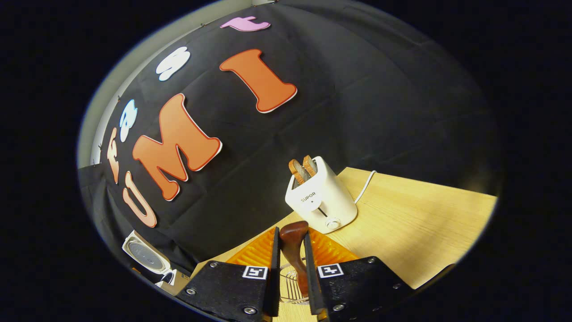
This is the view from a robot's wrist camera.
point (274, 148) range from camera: 0.43 m
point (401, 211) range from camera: 0.23 m
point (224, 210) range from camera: 0.43 m
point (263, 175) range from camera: 0.43 m
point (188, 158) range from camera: 0.38 m
